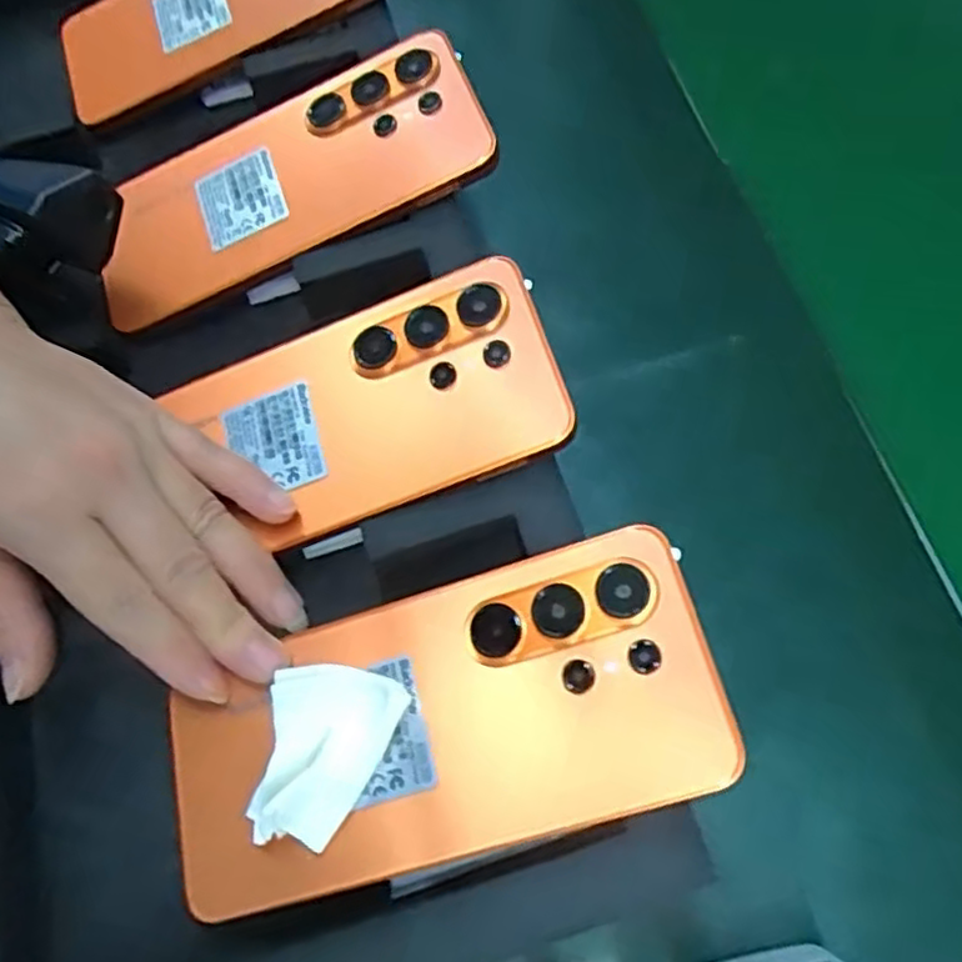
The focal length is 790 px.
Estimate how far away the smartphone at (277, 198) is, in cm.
32.7
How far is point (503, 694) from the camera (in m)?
0.236
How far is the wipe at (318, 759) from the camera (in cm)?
23.7
